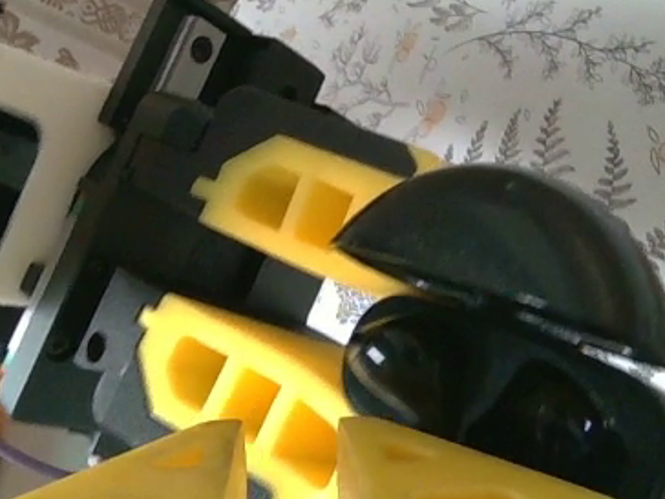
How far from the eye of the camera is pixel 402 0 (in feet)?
1.315

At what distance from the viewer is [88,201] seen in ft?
0.469

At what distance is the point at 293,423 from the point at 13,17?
0.632 m

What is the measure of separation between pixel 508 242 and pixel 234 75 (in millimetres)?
102

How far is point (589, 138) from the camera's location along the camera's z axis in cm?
27.4

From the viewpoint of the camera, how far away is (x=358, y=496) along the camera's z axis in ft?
0.248

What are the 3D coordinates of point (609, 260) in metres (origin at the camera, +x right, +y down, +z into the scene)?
(0.032, 0.001, 0.084)

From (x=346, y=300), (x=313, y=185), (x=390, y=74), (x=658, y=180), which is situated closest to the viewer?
(x=313, y=185)

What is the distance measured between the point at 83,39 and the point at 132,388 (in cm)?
60.0

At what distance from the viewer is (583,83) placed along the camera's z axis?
283 mm

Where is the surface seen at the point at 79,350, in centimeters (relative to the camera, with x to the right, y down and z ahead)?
(-5.2, 2.0, 14.5)

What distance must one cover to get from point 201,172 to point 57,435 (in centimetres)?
56.5

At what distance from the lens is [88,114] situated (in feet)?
0.489

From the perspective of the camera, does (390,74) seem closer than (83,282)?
No

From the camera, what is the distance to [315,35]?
1.548 ft

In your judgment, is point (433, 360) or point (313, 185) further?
point (313, 185)

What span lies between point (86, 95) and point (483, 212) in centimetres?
9.8

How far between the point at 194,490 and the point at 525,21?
11.61 inches

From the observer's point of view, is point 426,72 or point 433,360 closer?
point 433,360

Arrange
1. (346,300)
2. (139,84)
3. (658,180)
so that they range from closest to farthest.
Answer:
(139,84) → (658,180) → (346,300)

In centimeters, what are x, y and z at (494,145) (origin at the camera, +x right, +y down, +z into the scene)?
(7.0, -4.6, 31.2)

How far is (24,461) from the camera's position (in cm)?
41.5

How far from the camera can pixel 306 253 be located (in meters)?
0.126
